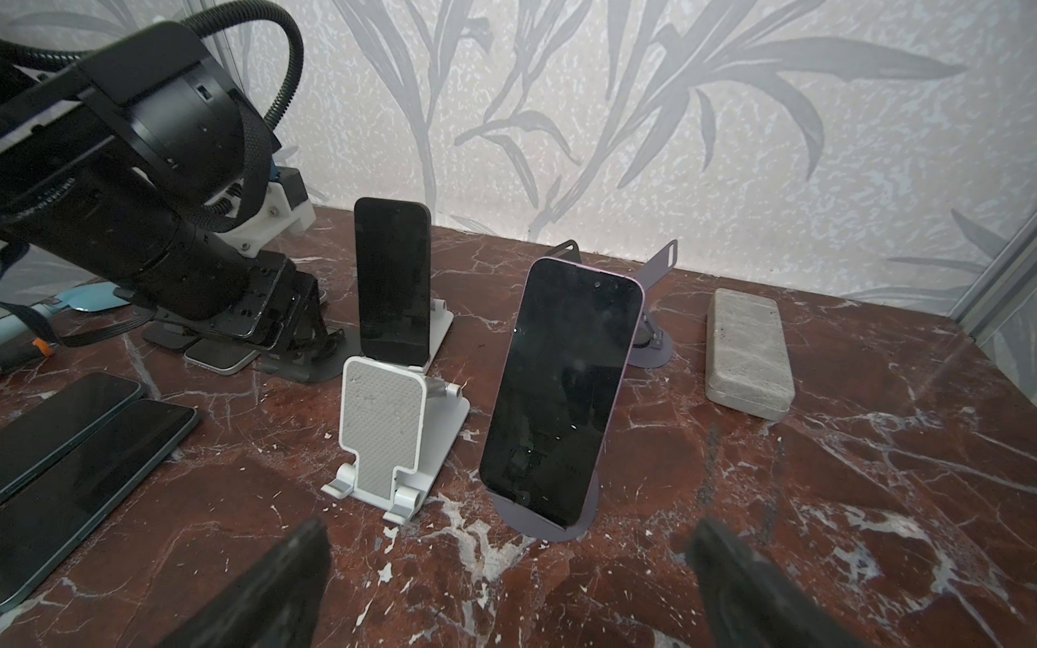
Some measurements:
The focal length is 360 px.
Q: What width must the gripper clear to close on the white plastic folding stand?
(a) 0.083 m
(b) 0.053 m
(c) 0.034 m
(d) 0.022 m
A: a
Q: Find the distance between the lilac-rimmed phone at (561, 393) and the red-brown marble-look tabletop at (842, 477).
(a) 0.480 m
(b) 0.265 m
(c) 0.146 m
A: b
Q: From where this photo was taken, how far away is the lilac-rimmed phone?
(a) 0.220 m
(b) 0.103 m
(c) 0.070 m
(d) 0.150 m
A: a
